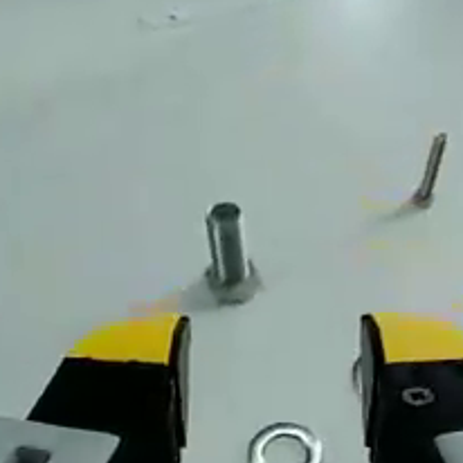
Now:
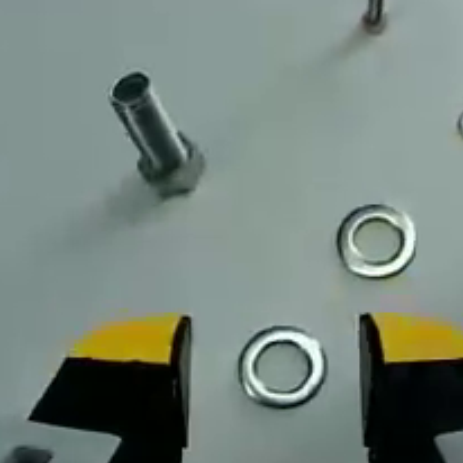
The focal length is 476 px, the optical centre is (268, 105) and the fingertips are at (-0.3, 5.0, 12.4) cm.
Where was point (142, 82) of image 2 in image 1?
[235, 211]
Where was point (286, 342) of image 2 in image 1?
[291, 436]
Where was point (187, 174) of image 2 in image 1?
[245, 288]
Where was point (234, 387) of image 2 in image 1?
out of view
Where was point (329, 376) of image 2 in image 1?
out of view
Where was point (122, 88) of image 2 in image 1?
[217, 211]
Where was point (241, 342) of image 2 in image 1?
[253, 432]
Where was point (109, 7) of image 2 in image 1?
[199, 133]
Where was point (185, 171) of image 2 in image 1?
[244, 286]
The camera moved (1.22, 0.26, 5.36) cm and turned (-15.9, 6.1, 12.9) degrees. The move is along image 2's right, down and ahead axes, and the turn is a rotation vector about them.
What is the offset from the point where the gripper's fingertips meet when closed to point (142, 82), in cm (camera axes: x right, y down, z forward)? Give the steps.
Match in image 1: (235, 211)
Lens distortion: small
With the camera's turn undone = (235, 211) rotated by (15.9, -6.1, -12.9) degrees = (195, 89)
Parallax in x = 195 − 142 = 53 px
Pixels from centre = 195 − 268 = -73 px
Depth = (focal length × move right − pixels from centre × move ahead) / parallax = (476 × 1.22 − (-73) × 5.36) / 53 = (580.72 − (-391.28)) / 53 = 972 / 53 = 18.3 cm
Right of the camera ≈ -5.0 cm
Down from the camera ≈ -0.9 cm
Offset = (right, down, depth) − fingertips = (-5.0, -0.9, 18.3) − (-0.3, 5.0, 12.4) = (-4.7, -5.9, 5.9) cm
Between the fingers? no
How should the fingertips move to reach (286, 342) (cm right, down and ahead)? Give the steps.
Match in image 1: (291, 436)
Lens distortion: too large to triangulate
Depth ≈ 18.4 cm
Right of the camera ≈ 0.8 cm
Down from the camera ≈ 10.0 cm
Offset = (right, down, depth) − fingertips = (0.8, 10.0, 18.4) − (-0.3, 5.0, 12.4) = (1.1, 5.0, 6.0) cm
Between the fingers? no
